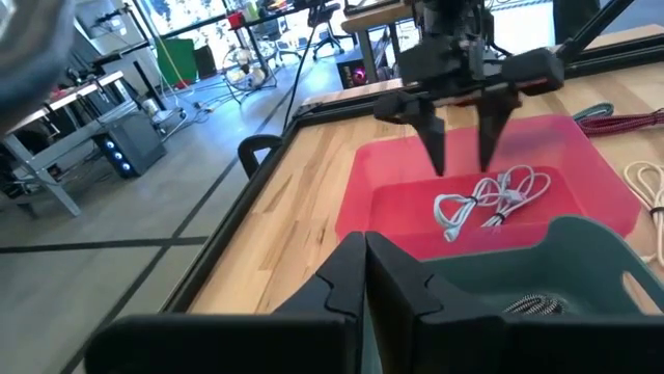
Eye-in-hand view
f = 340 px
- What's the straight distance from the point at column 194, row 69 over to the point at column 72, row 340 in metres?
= 4.26
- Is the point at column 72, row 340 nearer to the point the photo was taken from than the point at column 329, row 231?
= no
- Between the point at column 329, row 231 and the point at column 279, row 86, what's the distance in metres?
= 4.66
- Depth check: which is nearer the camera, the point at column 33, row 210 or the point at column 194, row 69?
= point at column 33, row 210
